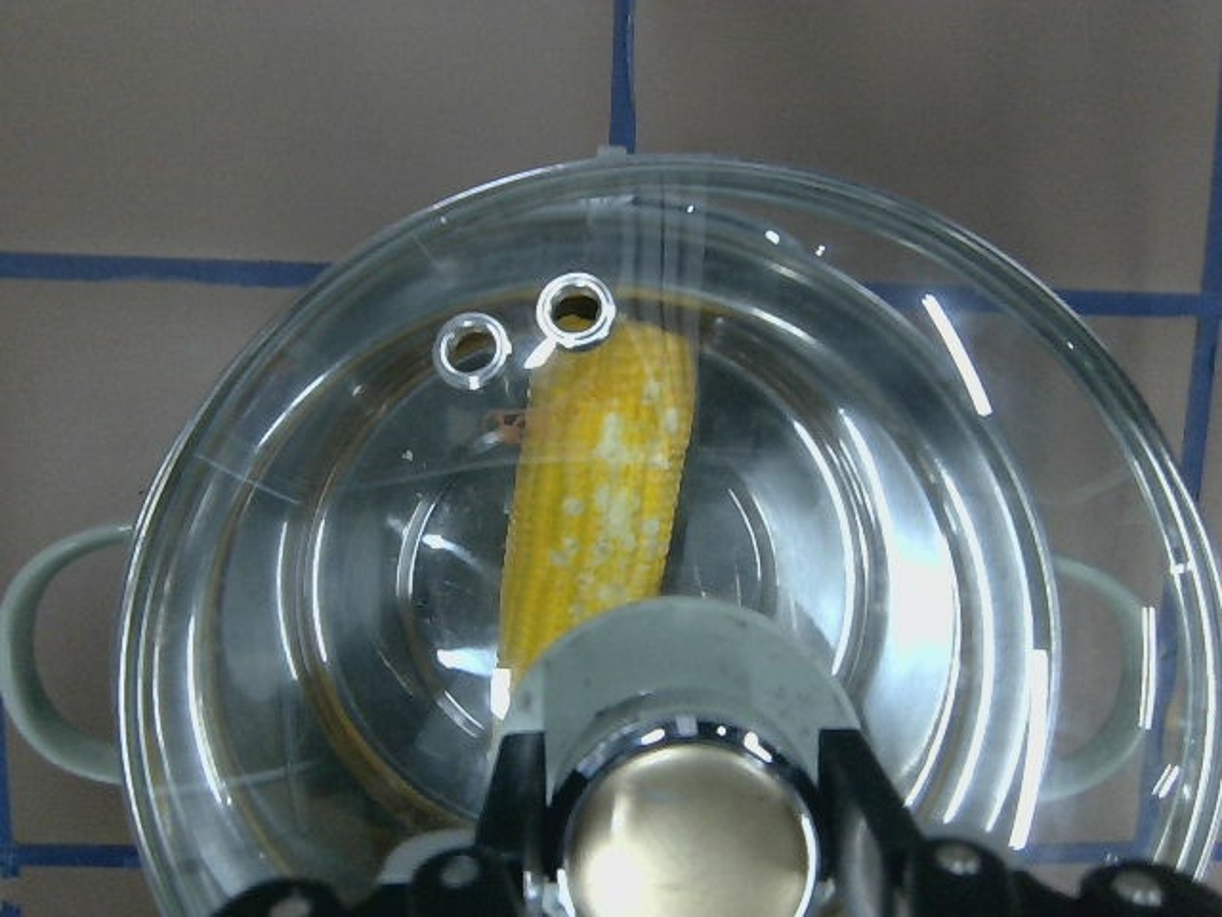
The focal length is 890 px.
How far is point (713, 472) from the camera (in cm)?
27.4
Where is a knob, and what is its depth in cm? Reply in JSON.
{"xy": [688, 839], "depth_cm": 13.7}
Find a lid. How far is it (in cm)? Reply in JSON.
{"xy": [938, 497], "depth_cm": 24.2}
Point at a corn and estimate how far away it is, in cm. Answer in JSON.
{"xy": [600, 497], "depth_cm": 25.8}
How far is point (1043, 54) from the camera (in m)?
0.343
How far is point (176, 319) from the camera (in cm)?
33.8
